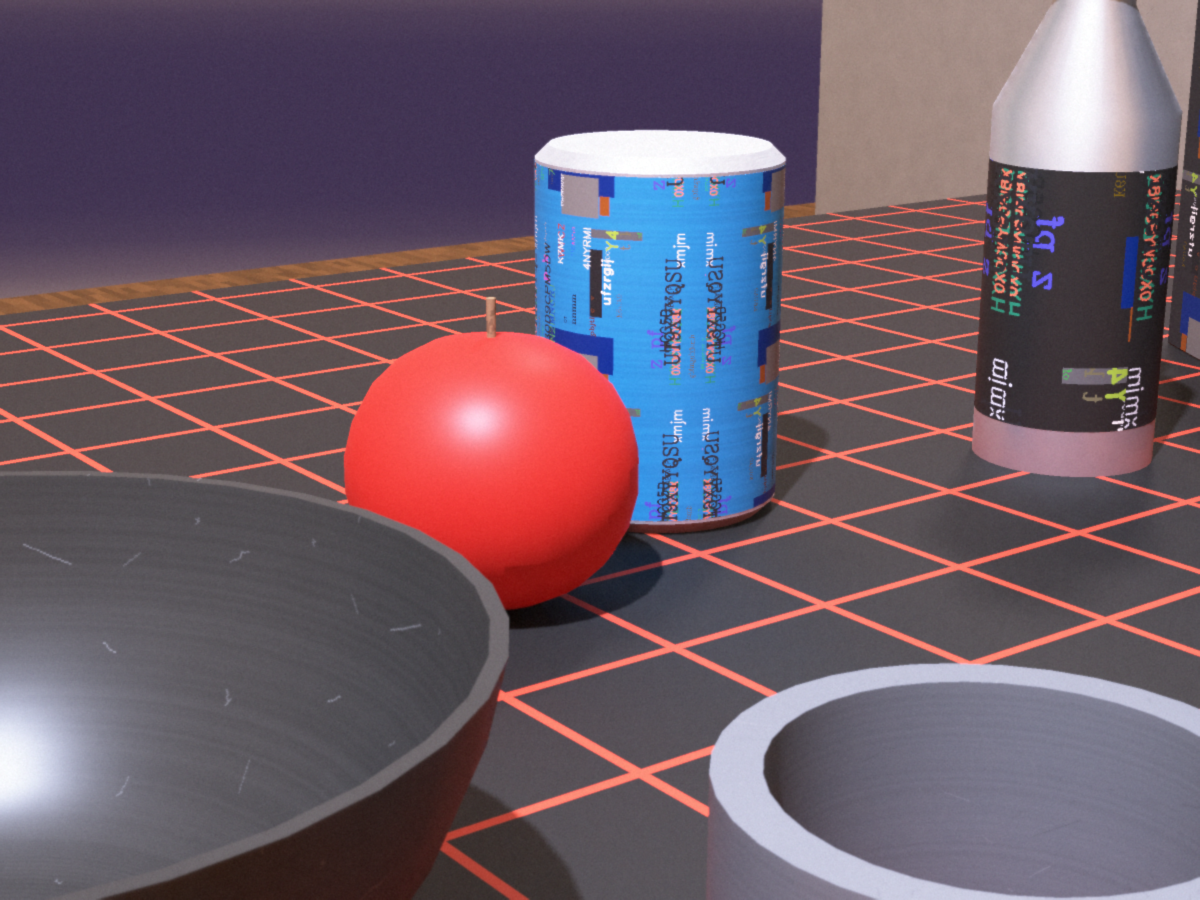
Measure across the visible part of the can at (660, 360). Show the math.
Physical span ≈ 12.1 cm
Edge pixels: (660, 131), (660, 532)
Span in the image = 532 − 131 = 401 px
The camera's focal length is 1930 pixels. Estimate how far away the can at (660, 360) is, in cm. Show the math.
Depth = focal length × physical span / span in the image = 1930 × 12.1 / 401 = 58.2 cm
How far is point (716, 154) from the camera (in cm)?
54.5
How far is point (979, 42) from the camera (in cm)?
474.1
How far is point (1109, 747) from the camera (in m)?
0.331
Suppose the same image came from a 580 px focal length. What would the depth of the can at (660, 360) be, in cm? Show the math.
Depth = focal length × physical span / span in the image = 580 × 12.1 / 401 = 17.5 cm
